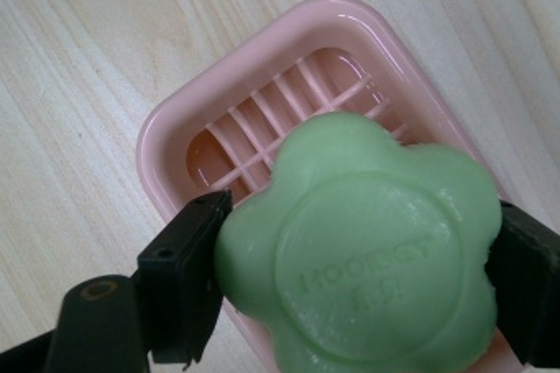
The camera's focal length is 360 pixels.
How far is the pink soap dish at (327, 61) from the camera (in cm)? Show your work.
Physical size ~ 8.1 cm
Edge pixels: (143, 127), (422, 74)
Size in pixels = sqrt((422 - 143)**2 + (127 - 74)**2) = 284 px
Distance = focal length * physical size / size in pixels = 360 * 8.1 / 284 = 10.3 cm
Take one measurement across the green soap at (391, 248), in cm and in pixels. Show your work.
Physical size ~ 5.6 cm
Edge pixels: (217, 248), (486, 248)
Size in pixels = 486 - 217 = 269 px
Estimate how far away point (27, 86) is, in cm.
13.9
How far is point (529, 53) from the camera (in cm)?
12.9
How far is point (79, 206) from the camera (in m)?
0.140
